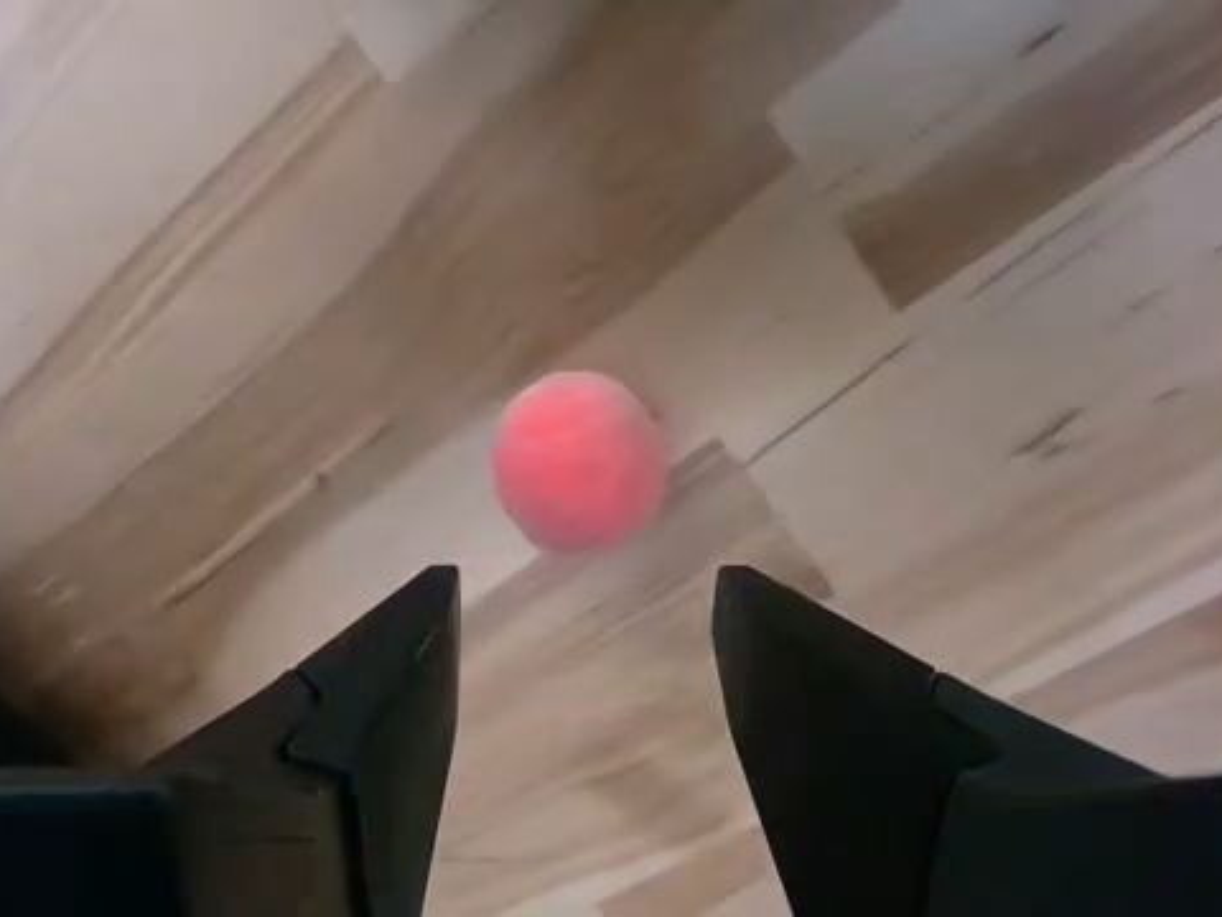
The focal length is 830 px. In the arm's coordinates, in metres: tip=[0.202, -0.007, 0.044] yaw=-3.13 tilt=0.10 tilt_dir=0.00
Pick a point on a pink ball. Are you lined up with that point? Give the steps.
Pink ball: pixel (576, 459)
Going straight down, the gripper lands at: (608, 463)
Gap right in the image ≈ -0.007 m
Gap up in the image ≈ 0.000 m
Image right, in the arm's axes = (cos(yaw), sin(yaw)) = (cos(-3.13), sin(-3.13)) = (-1.000, -0.012)
Image up, in the arm's axes = (-sin(yaw), cos(yaw)) = (0.012, -1.000)
Move = gap right × image right + gap up × image up = -0.007 × (-1.000, -0.012) + 0.000 × (0.012, -1.000) = (0.007, 0.000) m
Goal = tip + move = (0.202, -0.007) + (0.007, 0.000) = (0.209, -0.007) m
Distance to move = √(0.007² + 0.000²) = 0.007 m
Lined up (within 0.02 m)? 0.007 < 0.02, so yes
